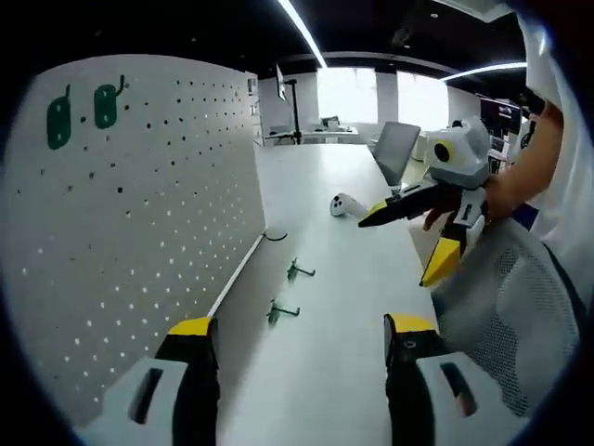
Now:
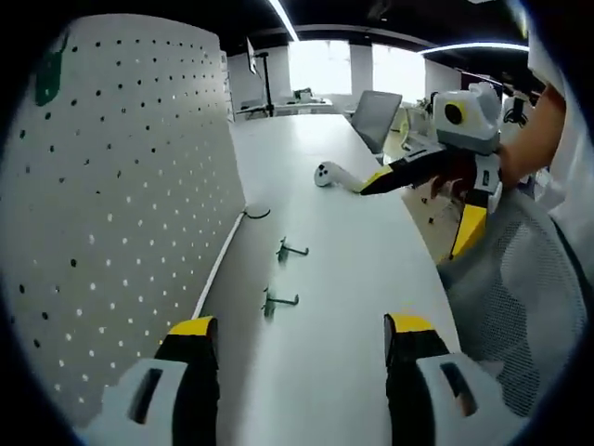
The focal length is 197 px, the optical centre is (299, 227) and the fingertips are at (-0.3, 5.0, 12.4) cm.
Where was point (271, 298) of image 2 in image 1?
[276, 308]
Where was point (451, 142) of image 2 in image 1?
[442, 178]
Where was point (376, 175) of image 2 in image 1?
[373, 209]
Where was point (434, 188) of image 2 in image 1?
[428, 220]
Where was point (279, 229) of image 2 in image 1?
[293, 250]
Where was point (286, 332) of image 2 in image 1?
[287, 338]
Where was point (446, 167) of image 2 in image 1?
[440, 201]
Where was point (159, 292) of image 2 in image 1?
[172, 301]
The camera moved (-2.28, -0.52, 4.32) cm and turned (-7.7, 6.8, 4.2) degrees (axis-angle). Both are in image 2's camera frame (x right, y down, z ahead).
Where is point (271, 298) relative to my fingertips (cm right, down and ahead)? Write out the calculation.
Same point in image 1: (276, 308)
Lens distortion: too large to triangulate
Depth by eye ≈ 23.7 cm
Right of the camera ≈ -3.5 cm
Down from the camera ≈ 9.1 cm
Offset = (right, down, depth) - fingertips = (-3.5, 9.1, 23.7) - (-0.3, 5.0, 12.4) = (-3.2, 4.1, 11.3) cm
Is that point where the fingertips would close? no
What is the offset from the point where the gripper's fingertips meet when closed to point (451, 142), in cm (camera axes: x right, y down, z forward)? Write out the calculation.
Same point in image 1: (442, 178)
Lens distortion: too large to triangulate
Depth by eye ≈ 16.1 cm
Right of the camera ≈ 17.6 cm
Down from the camera ≈ -9.8 cm
Offset = (right, down, depth) - fingertips = (17.6, -9.8, 16.1) - (-0.3, 5.0, 12.4) = (17.9, -14.8, 3.7) cm
Is that point where the fingertips would close? no
